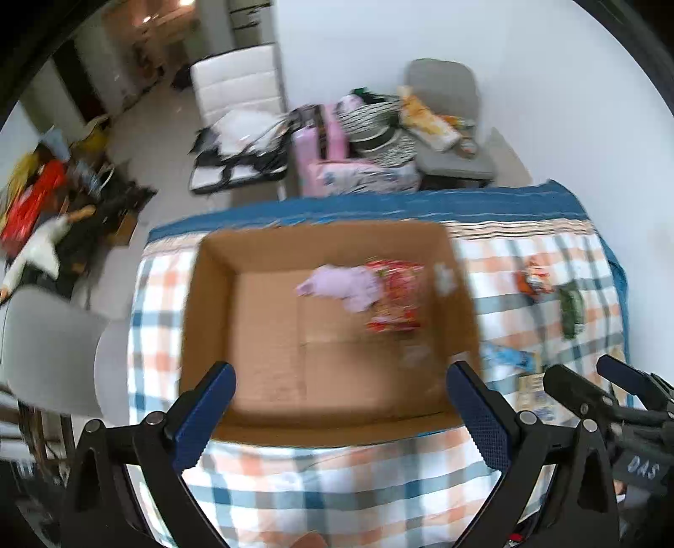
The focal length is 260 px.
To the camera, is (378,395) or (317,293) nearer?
(378,395)

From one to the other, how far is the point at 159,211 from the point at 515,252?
1.847 m

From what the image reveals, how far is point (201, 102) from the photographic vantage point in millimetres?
841

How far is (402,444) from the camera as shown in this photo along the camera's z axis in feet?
0.975

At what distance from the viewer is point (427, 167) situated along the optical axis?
3.058ft

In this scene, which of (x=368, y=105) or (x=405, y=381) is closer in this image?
(x=405, y=381)

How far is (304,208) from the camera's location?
0.448 metres

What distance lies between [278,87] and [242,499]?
1.343 metres

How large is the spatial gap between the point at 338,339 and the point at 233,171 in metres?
0.860

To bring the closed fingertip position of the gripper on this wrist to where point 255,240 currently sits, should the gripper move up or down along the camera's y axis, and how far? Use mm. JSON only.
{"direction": "up", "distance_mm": 96}

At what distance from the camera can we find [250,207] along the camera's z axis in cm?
45.4

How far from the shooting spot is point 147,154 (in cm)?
161.6

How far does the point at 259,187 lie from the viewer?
53.91 inches

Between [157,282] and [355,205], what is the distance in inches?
15.29

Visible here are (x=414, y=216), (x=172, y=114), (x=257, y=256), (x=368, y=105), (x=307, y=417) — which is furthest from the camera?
(x=172, y=114)

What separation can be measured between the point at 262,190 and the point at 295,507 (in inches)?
57.20

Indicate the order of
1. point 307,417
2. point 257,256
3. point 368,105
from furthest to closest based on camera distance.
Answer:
point 368,105
point 257,256
point 307,417

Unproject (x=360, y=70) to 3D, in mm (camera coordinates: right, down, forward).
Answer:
(93, -968, 852)

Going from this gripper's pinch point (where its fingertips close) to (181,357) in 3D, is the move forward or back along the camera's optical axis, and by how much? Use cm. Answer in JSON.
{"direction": "forward", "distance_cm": 10.8}

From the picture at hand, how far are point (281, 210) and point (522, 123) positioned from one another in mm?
1034

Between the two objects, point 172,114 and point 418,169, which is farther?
point 172,114

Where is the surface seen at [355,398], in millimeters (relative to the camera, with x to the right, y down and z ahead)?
(22, 148, 322)

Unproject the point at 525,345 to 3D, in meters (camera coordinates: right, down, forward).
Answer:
(0.318, 0.101, 0.351)

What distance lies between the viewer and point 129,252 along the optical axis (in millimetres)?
1229

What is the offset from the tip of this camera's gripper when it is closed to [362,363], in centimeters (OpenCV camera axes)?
(3.2, 7.0, 21.2)

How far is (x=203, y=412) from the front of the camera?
0.252 ft

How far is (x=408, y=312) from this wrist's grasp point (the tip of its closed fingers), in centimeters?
23.1
